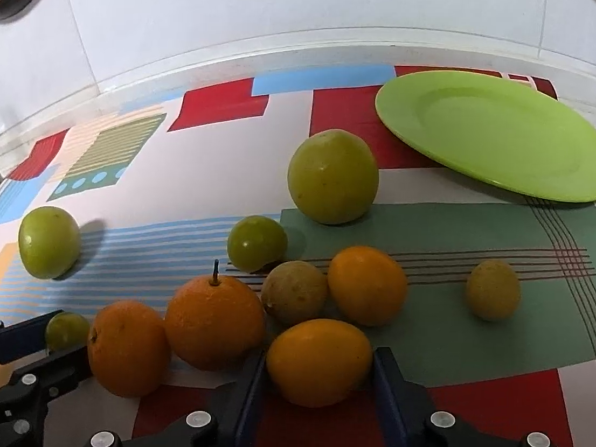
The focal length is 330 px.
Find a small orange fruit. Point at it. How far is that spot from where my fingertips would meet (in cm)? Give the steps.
Where the fingertips would meet: pixel (322, 358), depth ~ 12.9 cm
Small orange fruit: pixel (319, 363), depth ~ 10.3 cm
Forward = object depth - fingertip depth = 10.3 - 12.9 = -2.6 cm
Right of the fingertips ~ -0.1 cm
Down from the fingertips ~ -0.6 cm
Total distance = sqrt(forward**2 + right**2 + down**2) = sqrt((-2.6)**2 + (-0.1)**2 + (-0.6)**2) = 2.7 cm
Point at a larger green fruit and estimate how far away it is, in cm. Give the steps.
Position in the image: (334, 177)
Edge pixels: (319, 132), (346, 223)
Span in the image = sqrt((346 - 319)**2 + (223 - 132)**2) = 95 px
Real span ~ 4.9 cm
Depth = focal length * real span / span in the image = 330 * 4.9 / 95 = 17.0 cm
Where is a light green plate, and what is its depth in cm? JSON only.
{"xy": [498, 134], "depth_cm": 23.4}
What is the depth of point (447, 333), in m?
0.136
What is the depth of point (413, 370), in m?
0.127
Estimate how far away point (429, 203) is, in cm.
18.9
